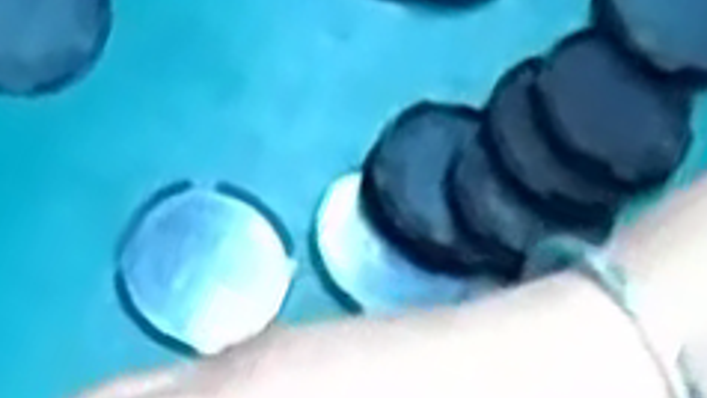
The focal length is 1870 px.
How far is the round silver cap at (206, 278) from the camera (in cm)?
53.7
